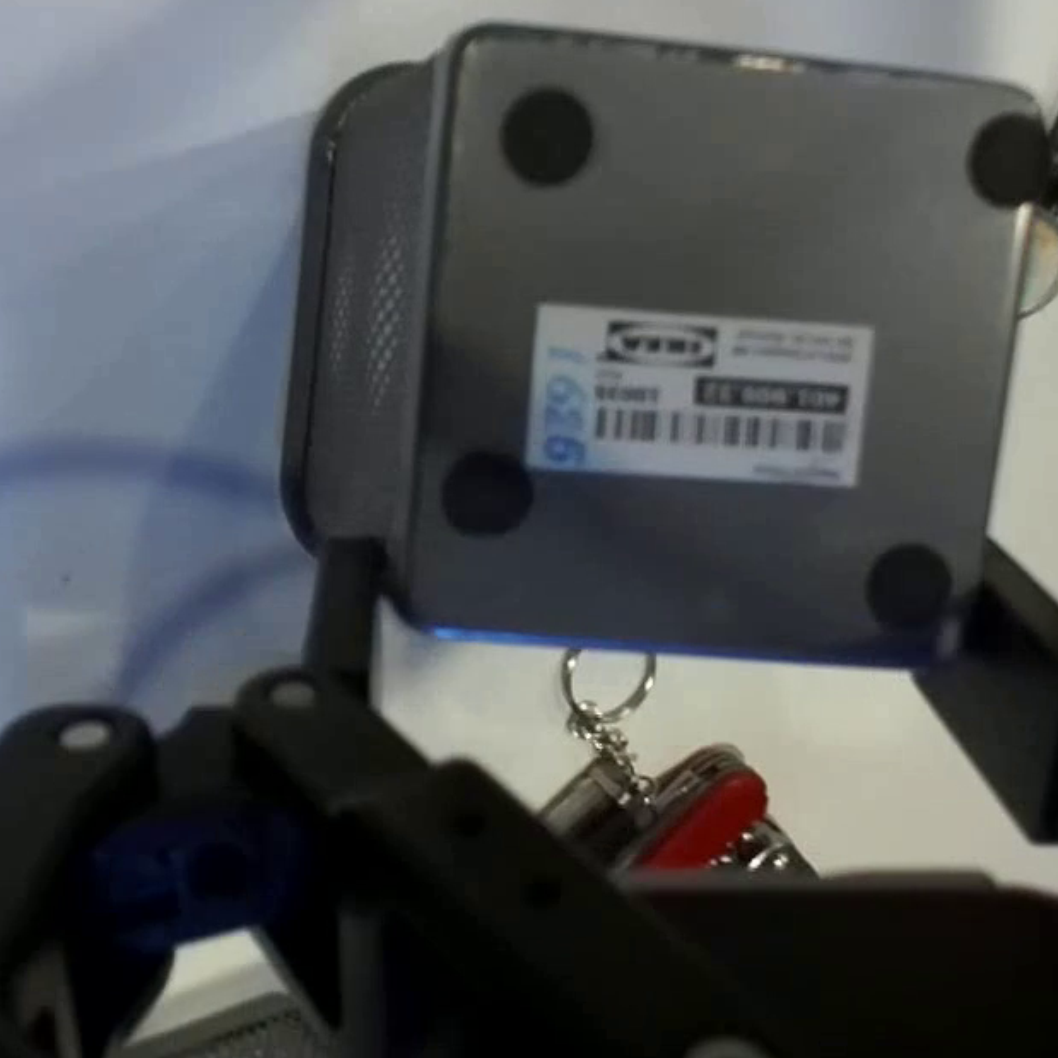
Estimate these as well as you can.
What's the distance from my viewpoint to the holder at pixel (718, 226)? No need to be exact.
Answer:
I'd estimate 14 centimeters.
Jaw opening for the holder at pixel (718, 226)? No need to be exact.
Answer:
Somewhere near 7 centimeters.
